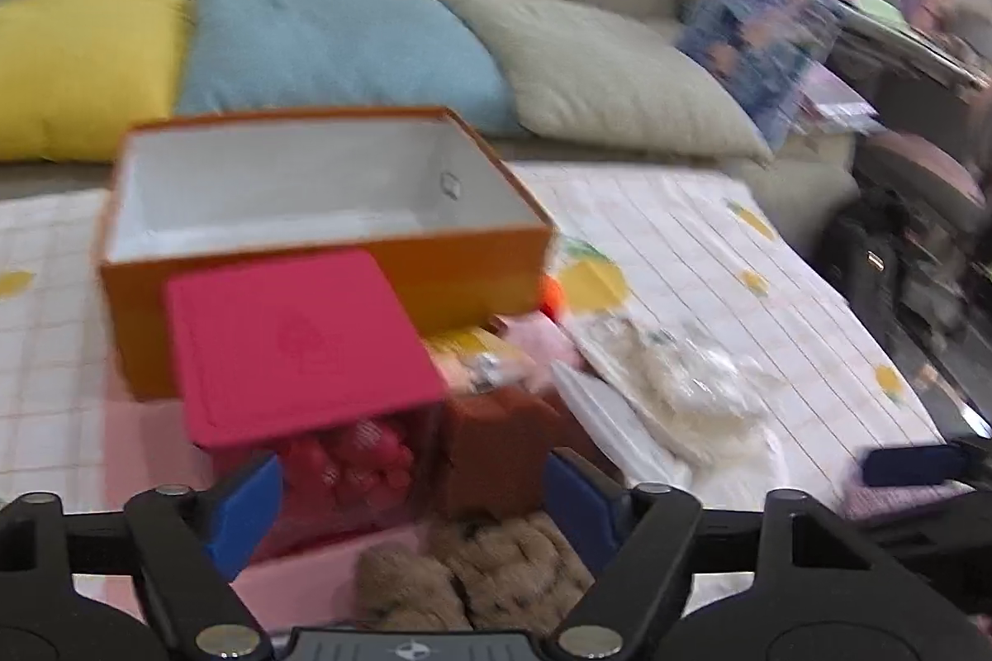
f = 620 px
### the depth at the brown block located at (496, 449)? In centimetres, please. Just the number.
31.7

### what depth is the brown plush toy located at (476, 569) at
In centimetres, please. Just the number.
27.7

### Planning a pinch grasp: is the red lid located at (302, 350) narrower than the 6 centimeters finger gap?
no

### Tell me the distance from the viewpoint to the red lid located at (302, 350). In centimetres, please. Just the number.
28.4

